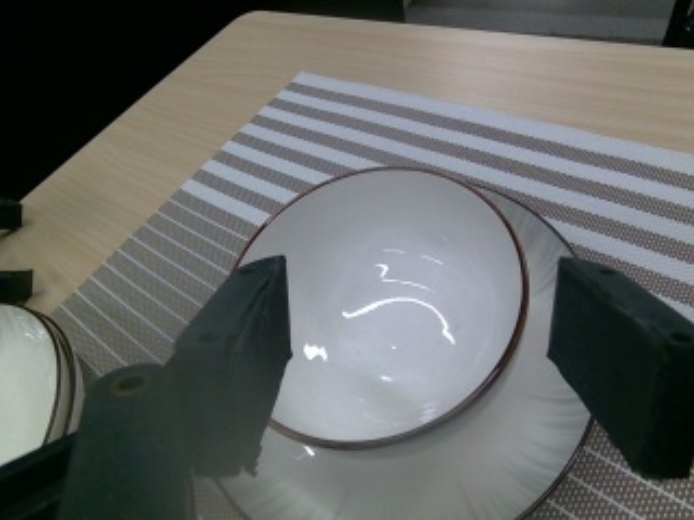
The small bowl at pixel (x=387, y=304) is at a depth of 24.0 centimeters.
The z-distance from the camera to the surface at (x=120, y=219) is 36.5 centimeters.
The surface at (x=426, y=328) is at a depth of 22.6 centimeters.
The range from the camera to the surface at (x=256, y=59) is 45.4 centimeters.
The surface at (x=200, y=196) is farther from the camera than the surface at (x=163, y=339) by 6.9 centimeters.
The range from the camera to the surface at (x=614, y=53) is 31.3 centimeters.
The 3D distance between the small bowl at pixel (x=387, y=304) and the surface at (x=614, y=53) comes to 24.6 centimeters.
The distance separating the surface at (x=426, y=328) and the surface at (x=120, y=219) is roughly 25.9 centimeters.
